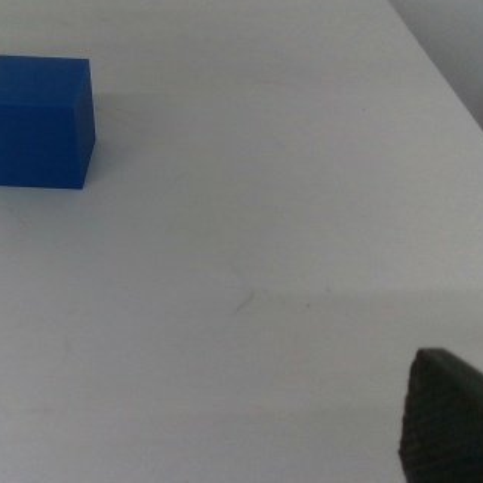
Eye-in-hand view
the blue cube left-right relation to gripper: left
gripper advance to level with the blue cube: 23.4 cm
